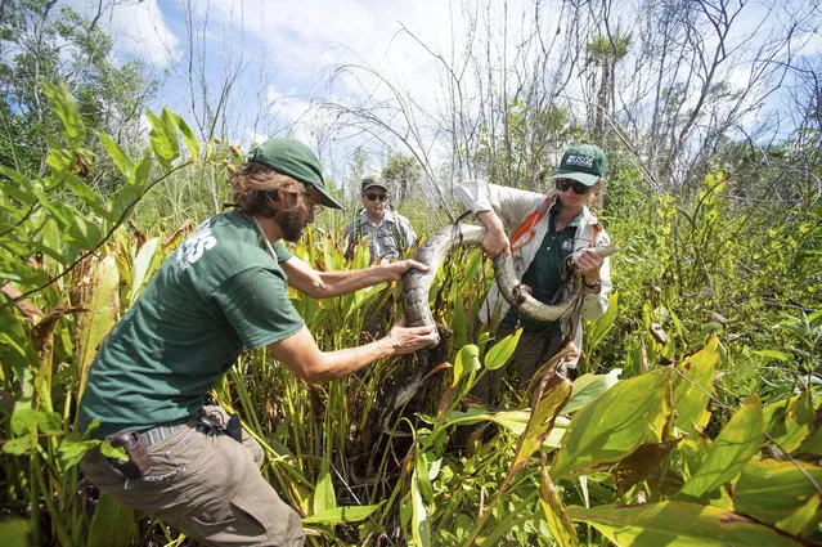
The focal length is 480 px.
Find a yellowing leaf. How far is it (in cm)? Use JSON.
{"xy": [615, 424], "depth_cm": 95.5}
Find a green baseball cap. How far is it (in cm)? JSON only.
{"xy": [295, 165], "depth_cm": 135.6}
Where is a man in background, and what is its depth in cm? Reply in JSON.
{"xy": [544, 255], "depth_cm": 201.8}
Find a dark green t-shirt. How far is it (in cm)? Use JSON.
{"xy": [191, 327], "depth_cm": 122.0}
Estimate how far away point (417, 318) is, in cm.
159.5
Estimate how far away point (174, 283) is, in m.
1.209
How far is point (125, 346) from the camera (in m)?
1.228
